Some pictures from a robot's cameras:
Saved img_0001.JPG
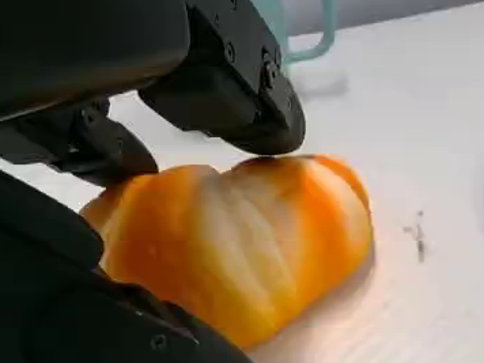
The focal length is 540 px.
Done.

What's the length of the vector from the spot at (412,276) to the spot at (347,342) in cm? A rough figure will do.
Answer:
~3 cm
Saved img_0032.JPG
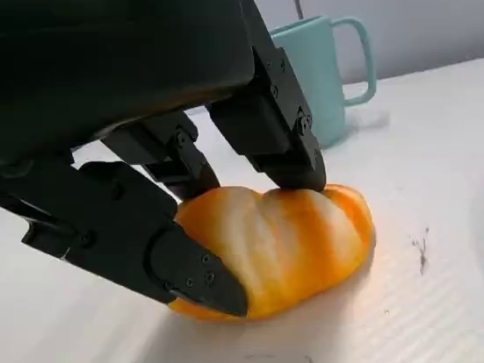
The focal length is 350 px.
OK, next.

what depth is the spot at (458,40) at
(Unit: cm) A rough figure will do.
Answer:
~36 cm
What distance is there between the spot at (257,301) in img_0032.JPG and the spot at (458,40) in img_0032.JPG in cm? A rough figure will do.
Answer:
~38 cm
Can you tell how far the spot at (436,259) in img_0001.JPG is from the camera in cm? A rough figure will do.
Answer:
~18 cm
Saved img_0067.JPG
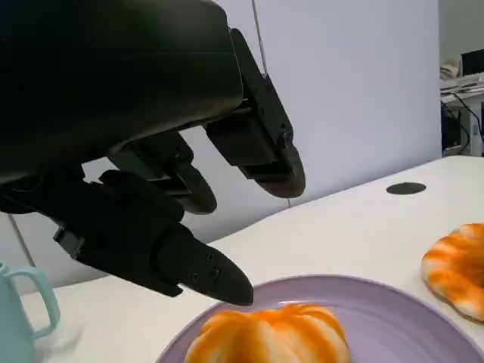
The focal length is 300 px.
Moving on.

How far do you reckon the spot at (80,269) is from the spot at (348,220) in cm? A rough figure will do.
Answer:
~41 cm
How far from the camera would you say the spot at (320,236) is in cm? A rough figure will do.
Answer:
~40 cm
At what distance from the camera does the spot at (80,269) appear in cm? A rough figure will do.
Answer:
~45 cm
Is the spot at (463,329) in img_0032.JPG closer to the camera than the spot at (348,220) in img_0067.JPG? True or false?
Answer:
True
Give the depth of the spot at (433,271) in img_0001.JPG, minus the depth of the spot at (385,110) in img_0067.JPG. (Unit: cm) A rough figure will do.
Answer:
-37 cm
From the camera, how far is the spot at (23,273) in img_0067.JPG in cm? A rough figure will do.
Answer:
~27 cm
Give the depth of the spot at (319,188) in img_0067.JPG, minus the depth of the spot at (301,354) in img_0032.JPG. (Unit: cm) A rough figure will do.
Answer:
40 cm
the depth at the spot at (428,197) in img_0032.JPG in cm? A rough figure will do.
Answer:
~18 cm
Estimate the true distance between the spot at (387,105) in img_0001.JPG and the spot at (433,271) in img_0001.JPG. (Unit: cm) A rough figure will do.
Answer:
~14 cm
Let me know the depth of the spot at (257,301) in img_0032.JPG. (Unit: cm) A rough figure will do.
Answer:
~13 cm
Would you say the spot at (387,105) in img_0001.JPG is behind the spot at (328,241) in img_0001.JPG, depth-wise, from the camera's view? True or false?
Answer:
True
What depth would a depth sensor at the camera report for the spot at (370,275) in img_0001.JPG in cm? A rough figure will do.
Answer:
~18 cm
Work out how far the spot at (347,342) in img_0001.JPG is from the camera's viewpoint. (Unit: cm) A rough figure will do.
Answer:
~16 cm
